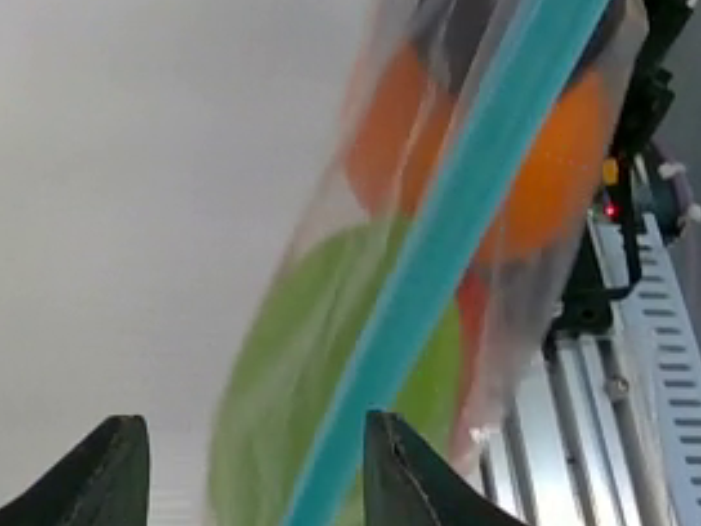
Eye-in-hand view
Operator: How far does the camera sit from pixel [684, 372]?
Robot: 21.5 in or so.
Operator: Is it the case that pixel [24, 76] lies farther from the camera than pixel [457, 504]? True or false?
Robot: true
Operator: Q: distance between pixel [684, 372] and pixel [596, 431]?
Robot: Around 2.6 in, point to point.
